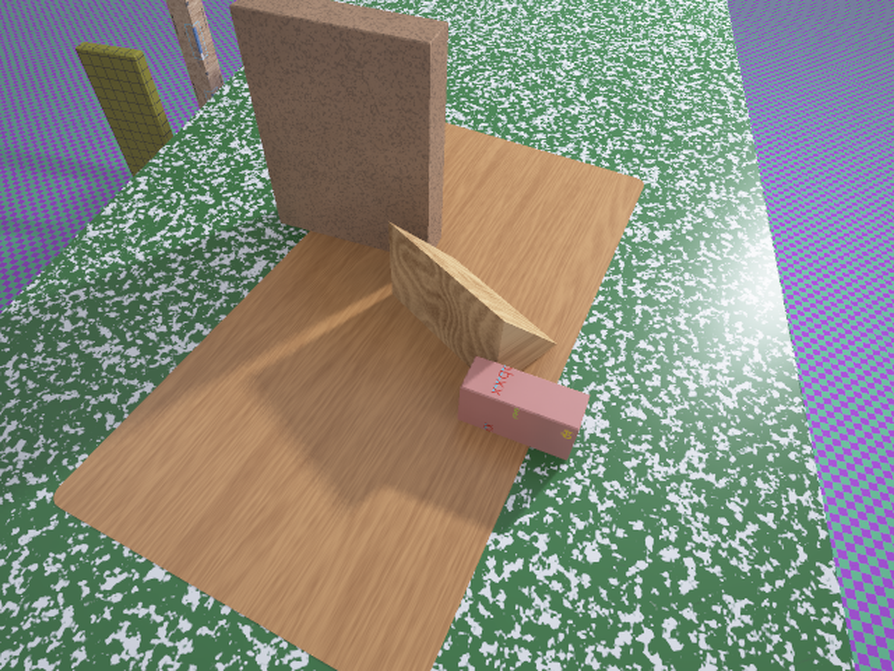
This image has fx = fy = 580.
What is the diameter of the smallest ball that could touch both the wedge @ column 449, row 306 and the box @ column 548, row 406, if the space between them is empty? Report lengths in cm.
0.4

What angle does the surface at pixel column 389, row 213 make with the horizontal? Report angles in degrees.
90

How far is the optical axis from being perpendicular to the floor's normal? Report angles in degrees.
50

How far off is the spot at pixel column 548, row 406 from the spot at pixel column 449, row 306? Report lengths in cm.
8.4

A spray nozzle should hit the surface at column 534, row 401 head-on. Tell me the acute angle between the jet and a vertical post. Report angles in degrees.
0

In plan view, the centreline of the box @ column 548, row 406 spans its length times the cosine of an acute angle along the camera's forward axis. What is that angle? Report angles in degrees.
70

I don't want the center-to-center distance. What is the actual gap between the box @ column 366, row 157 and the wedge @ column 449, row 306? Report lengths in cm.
0.9

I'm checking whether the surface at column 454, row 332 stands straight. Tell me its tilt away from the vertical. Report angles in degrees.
0

